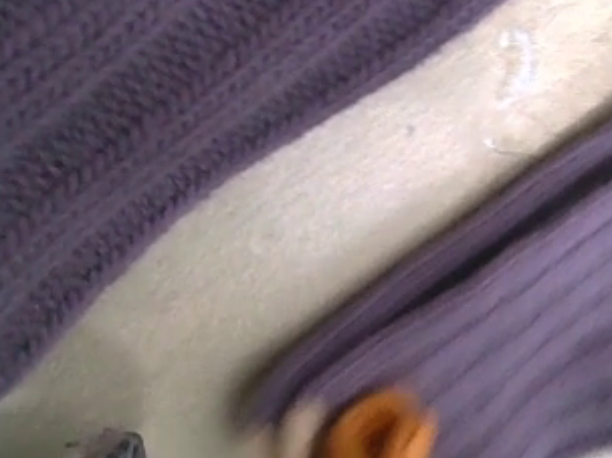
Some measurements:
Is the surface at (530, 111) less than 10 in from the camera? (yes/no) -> Yes.
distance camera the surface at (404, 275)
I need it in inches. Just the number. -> 5.0
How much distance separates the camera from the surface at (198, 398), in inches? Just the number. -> 4.5
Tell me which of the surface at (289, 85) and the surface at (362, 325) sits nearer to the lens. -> surface at (289, 85)
